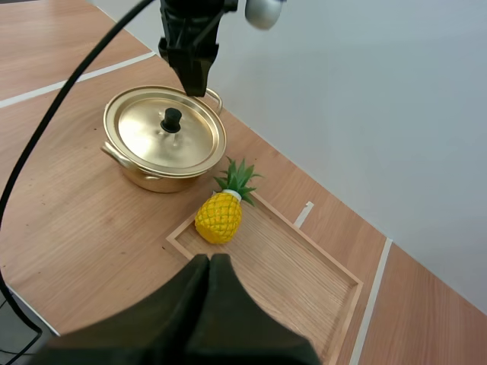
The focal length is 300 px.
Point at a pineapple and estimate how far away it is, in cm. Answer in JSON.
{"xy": [217, 220], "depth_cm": 36.9}
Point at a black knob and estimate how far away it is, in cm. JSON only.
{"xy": [170, 123], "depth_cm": 39.9}
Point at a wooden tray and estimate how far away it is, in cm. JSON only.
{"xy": [294, 280], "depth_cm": 42.5}
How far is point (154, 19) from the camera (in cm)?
58.2
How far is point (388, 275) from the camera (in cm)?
51.1
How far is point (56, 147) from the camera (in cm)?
41.4
